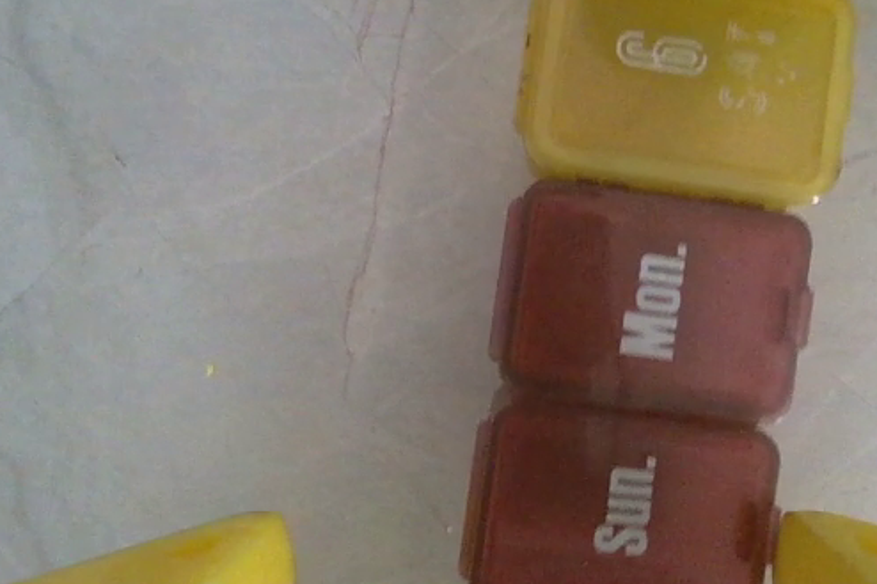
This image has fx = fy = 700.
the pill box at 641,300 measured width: 0.027 m
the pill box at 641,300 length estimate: 0.040 m
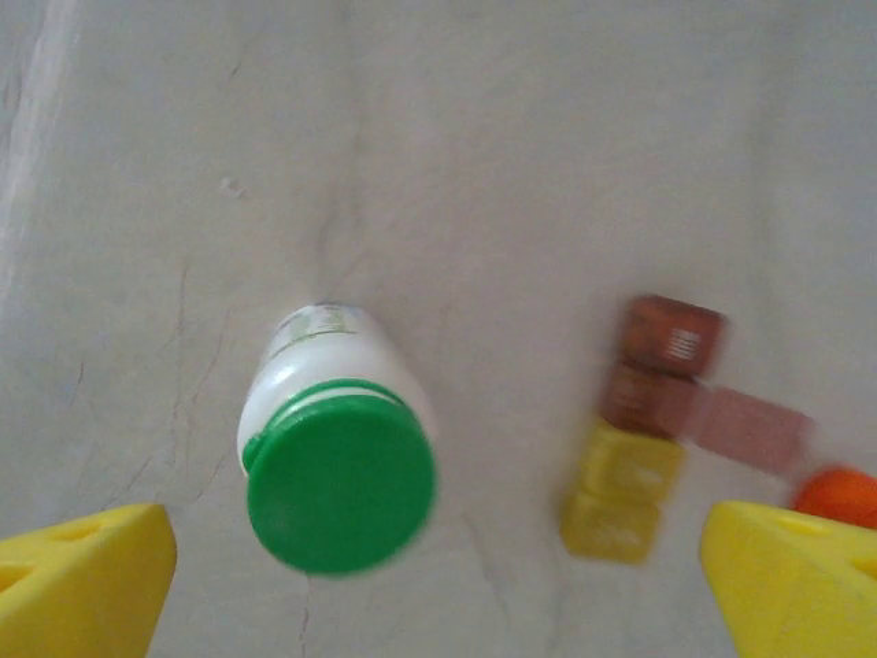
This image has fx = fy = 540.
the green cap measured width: 0.039 m
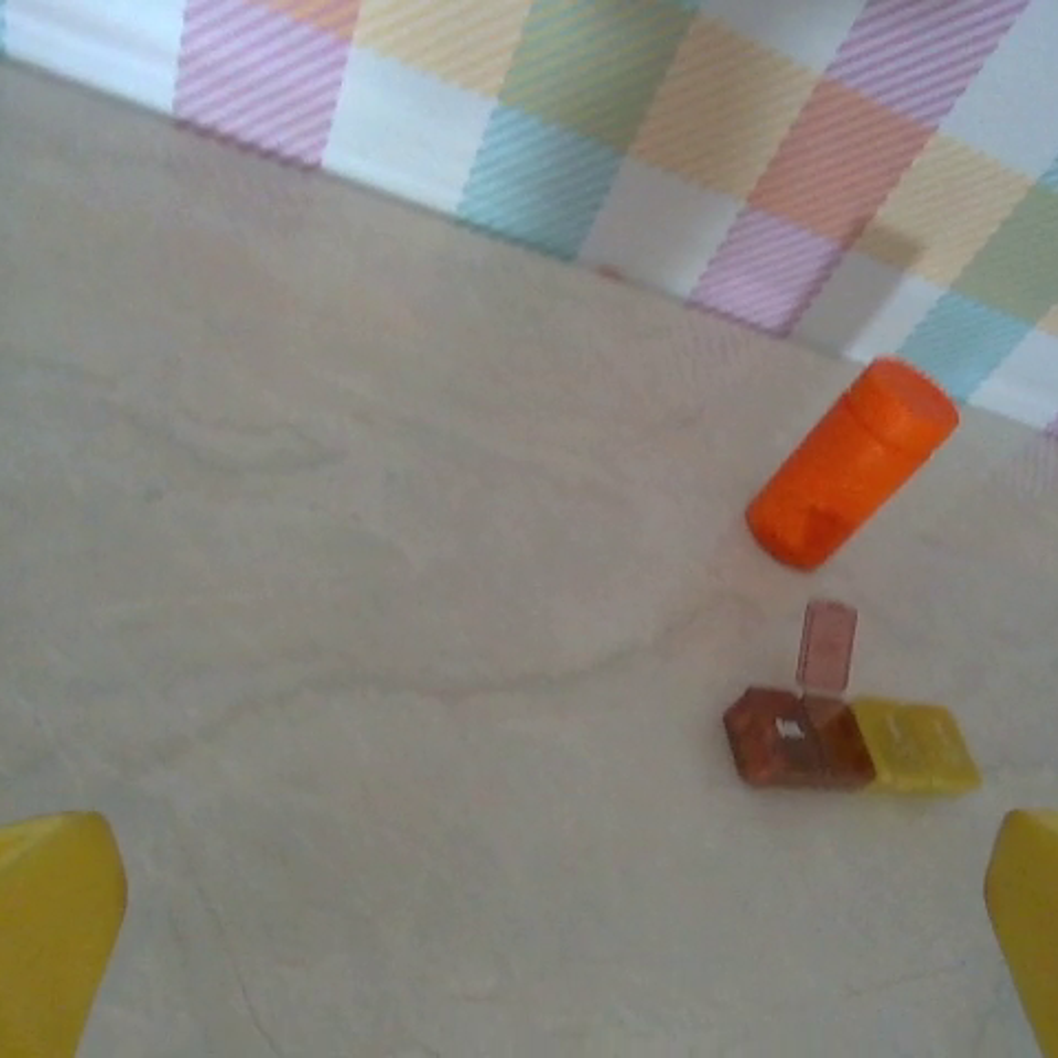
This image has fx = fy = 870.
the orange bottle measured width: 0.049 m
